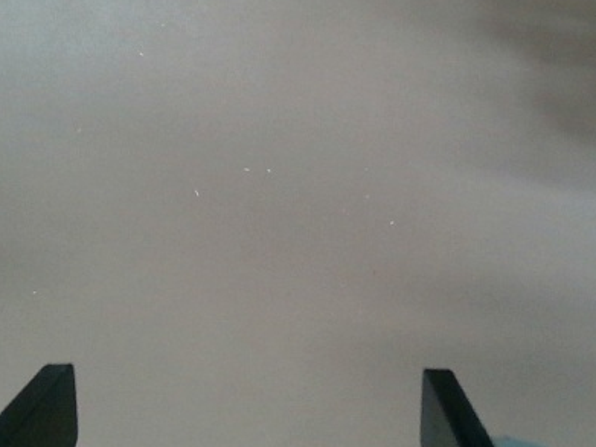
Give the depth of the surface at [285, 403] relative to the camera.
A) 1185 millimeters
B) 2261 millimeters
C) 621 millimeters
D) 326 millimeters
C) 621 millimeters
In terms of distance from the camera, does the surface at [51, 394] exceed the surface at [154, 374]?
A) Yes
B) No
B) No
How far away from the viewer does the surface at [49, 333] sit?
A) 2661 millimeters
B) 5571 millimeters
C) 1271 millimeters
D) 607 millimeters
D) 607 millimeters
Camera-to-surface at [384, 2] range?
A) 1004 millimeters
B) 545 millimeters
B) 545 millimeters
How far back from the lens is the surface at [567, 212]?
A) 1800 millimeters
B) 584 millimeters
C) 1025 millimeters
B) 584 millimeters
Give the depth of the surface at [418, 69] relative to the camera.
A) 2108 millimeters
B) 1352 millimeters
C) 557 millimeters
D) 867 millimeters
C) 557 millimeters
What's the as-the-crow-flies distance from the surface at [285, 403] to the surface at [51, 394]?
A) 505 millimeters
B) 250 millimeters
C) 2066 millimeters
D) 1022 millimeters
A) 505 millimeters
